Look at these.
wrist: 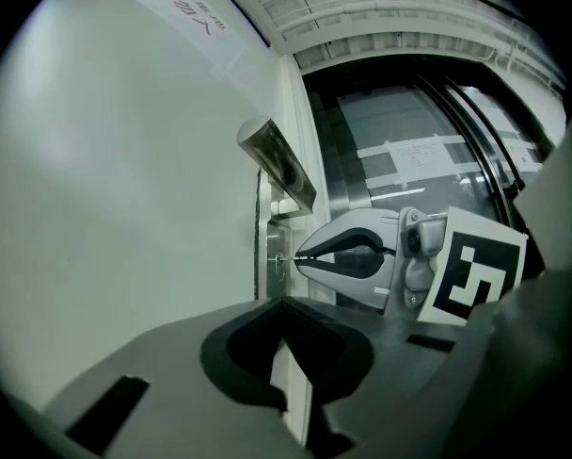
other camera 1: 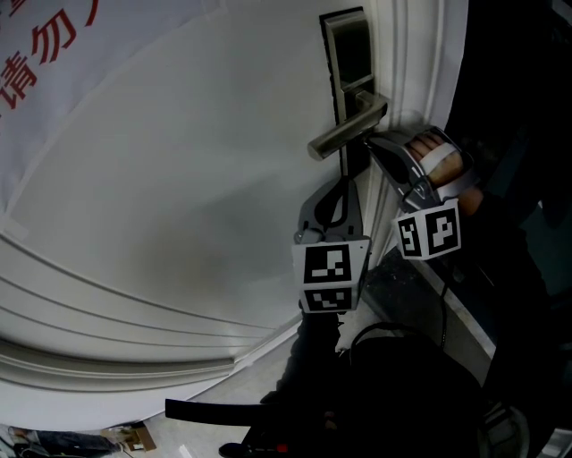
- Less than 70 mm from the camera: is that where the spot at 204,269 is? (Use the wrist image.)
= no
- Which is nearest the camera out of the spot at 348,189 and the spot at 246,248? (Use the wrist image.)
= spot at 246,248
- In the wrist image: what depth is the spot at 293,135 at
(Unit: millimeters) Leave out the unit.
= 286
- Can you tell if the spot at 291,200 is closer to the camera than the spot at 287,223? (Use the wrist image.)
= yes
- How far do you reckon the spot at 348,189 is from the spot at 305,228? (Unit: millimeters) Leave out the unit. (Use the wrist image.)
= 490
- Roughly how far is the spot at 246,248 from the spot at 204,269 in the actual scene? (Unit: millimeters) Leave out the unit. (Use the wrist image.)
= 52
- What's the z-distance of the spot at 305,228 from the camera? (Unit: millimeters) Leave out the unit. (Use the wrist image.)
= 237
